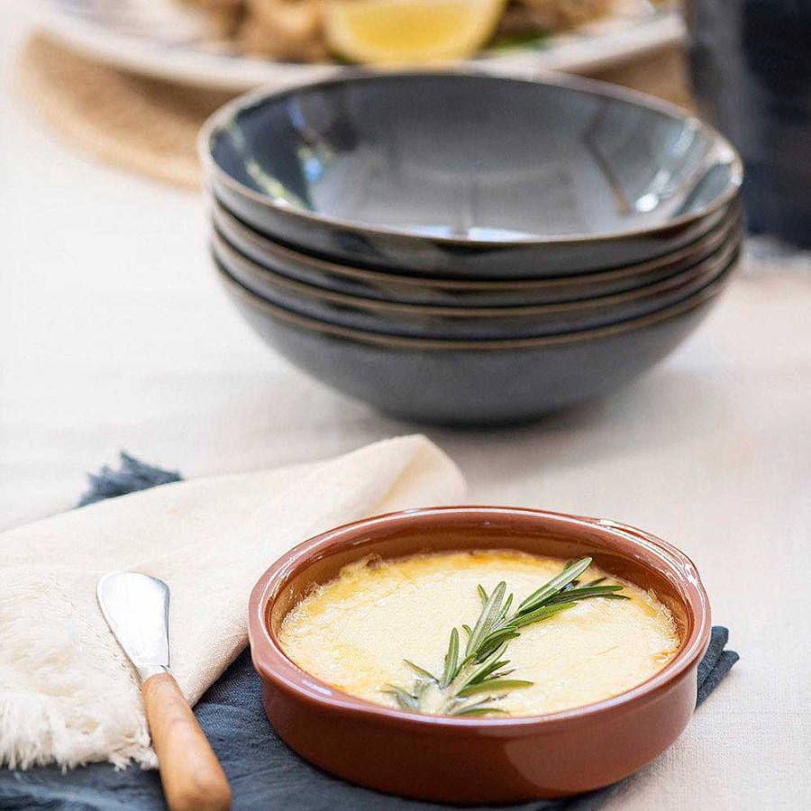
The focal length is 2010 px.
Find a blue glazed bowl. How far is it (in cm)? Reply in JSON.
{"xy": [470, 172], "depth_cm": 84.7}
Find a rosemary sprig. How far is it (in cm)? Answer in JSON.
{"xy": [491, 644], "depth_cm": 53.5}
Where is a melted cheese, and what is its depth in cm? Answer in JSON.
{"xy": [447, 599], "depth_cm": 56.3}
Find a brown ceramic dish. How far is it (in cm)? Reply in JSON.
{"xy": [479, 741], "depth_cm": 50.2}
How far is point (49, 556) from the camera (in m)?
0.61
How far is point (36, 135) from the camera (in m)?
1.12
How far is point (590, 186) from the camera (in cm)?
82.4
